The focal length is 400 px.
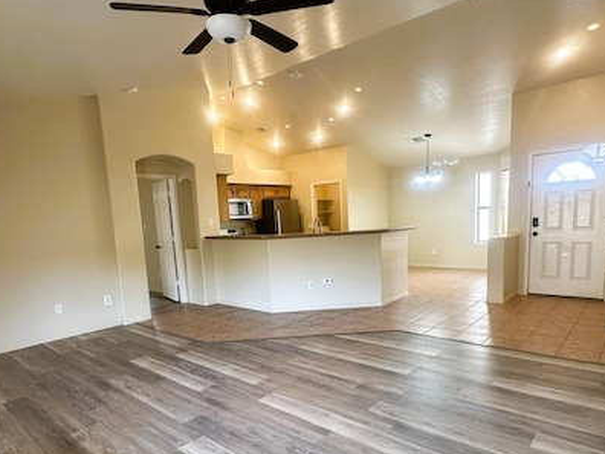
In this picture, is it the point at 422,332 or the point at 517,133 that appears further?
the point at 517,133

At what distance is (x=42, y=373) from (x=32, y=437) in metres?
1.35

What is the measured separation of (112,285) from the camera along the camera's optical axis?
17.3 feet

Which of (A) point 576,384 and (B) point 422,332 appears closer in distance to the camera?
(A) point 576,384

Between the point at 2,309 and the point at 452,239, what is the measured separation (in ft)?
28.1

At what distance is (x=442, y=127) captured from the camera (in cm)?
771

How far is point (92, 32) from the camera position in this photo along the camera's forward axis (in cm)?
345

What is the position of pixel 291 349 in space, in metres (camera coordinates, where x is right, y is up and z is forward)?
(-0.12, -1.28, 3.93)

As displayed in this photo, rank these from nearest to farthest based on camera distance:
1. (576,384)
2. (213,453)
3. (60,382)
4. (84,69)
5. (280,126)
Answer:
(213,453), (576,384), (60,382), (84,69), (280,126)

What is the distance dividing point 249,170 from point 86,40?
5790mm

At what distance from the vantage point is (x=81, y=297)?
4.98m

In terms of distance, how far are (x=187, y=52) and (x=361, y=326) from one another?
129 inches

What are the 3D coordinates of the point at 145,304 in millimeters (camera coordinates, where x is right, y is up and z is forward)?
(-2250, -1149, 5537)

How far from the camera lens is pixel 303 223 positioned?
10.0 meters

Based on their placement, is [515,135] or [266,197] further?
[266,197]

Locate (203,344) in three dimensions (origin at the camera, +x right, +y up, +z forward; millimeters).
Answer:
(-1096, -1326, 4231)

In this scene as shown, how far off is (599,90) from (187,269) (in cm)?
639

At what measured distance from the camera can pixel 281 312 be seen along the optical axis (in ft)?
18.1

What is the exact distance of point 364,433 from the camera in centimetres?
230

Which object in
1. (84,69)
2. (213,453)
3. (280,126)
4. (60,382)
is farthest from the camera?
(280,126)

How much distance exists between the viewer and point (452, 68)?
18.1 feet

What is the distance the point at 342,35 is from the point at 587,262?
4526 millimetres

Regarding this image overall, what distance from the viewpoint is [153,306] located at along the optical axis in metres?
6.35
